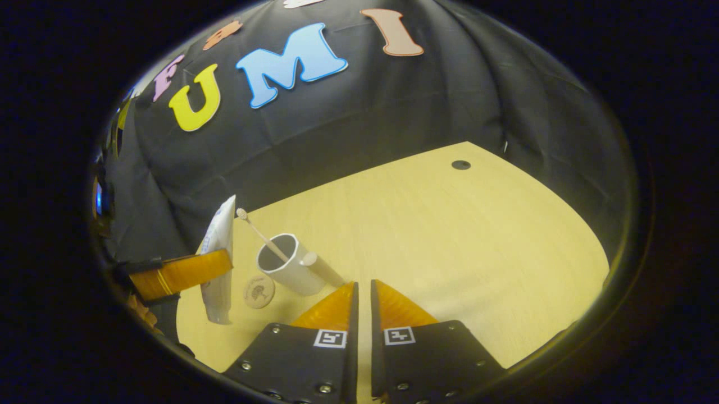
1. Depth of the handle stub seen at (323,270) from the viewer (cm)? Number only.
21.0
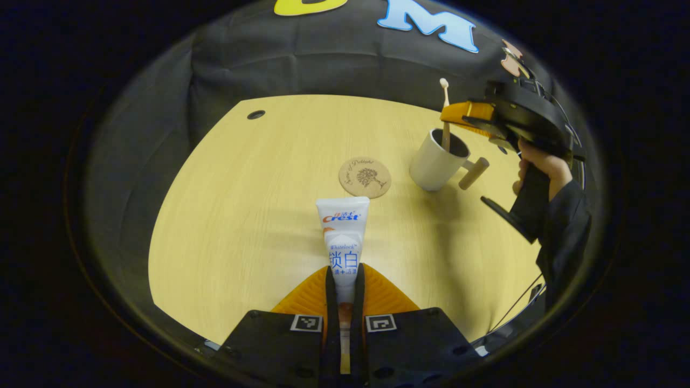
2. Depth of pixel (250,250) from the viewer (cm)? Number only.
24.8
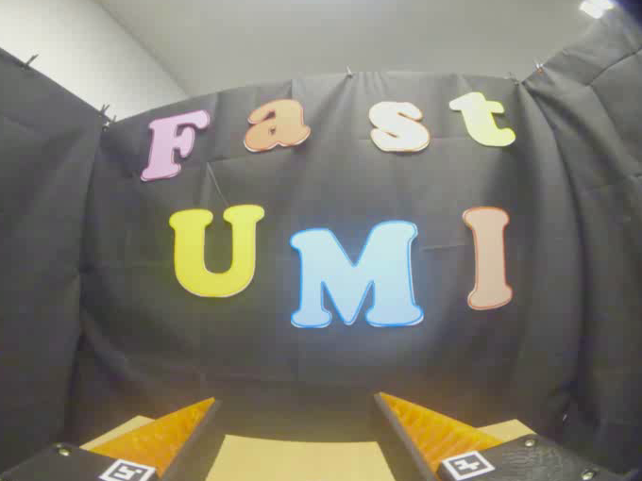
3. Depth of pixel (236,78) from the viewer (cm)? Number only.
283.4
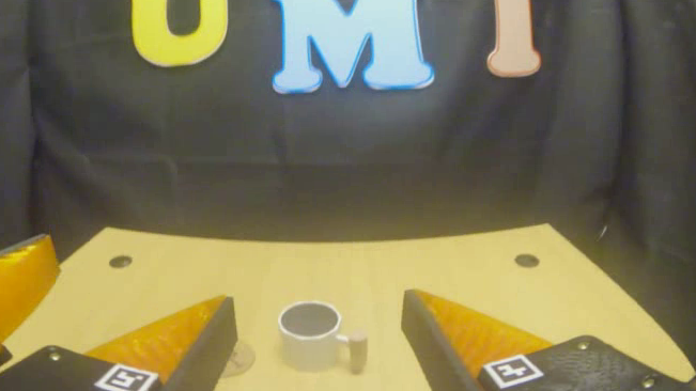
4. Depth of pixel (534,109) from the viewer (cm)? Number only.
70.8
